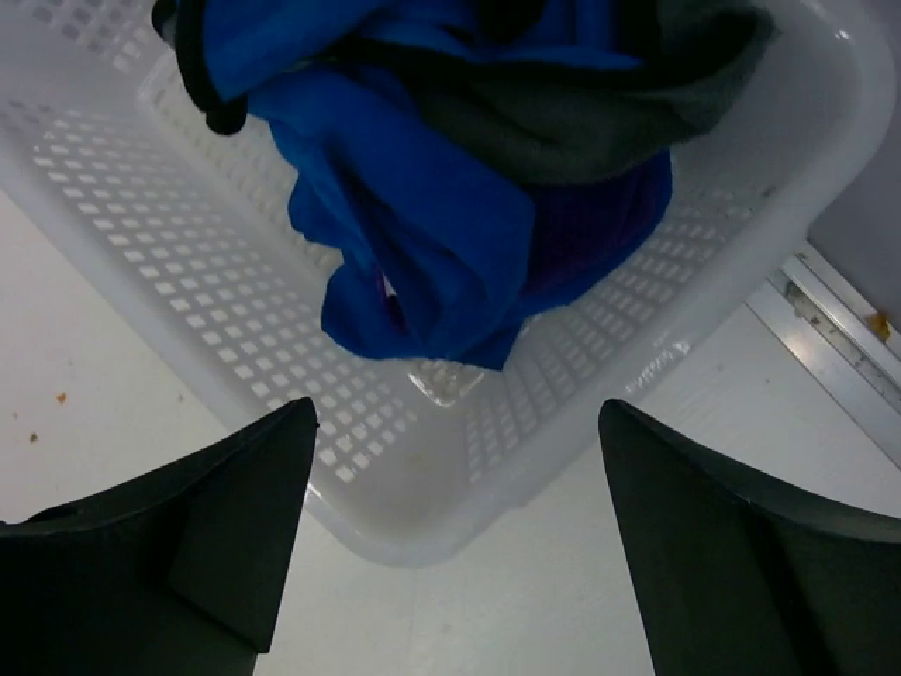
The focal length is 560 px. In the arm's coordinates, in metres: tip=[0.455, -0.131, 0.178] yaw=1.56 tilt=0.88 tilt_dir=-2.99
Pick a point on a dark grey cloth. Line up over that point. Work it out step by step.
Dark grey cloth: at (591, 99)
Where the gripper would land: (510, 380)
Gap right in the picture ~ 0.037 m
Gap up in the picture ~ 0.097 m
Picture right, in the arm's axes = (cos(yaw), sin(yaw)) = (cos(1.56), sin(1.56)) = (0.011, 1.000)
Picture up, in the arm's axes = (-sin(yaw), cos(yaw)) = (-1.000, 0.011)
Move = gap right * picture right + gap up * picture up = 0.037 * (0.011, 1.000) + 0.097 * (-1.000, 0.011) = (-0.097, 0.038) m
New position = tip + move = (0.455, -0.131) + (-0.097, 0.038) = (0.358, -0.093) m
Length of the move = sqrt((-0.097)**2 + 0.038**2) = 0.104 m
Lined up before the move (within 0.02 m)? 0.104 >= 0.02, so no
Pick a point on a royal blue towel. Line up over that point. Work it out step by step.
Royal blue towel: at (423, 211)
Where the gripper would land: (510, 380)
Gap right in the picture ~ -0.023 m
Gap up in the picture ~ 0.067 m
Picture right, in the arm's axes = (cos(yaw), sin(yaw)) = (cos(1.56), sin(1.56)) = (0.011, 1.000)
Picture up, in the arm's axes = (-sin(yaw), cos(yaw)) = (-1.000, 0.011)
Move = gap right * picture right + gap up * picture up = -0.023 * (0.011, 1.000) + 0.067 * (-1.000, 0.011) = (-0.067, -0.022) m
New position = tip + move = (0.455, -0.131) + (-0.067, -0.022) = (0.388, -0.153) m
Length of the move = sqrt((-0.067)**2 + (-0.022)**2) = 0.071 m
Lined up before the move (within 0.02 m)? 0.071 >= 0.02, so no
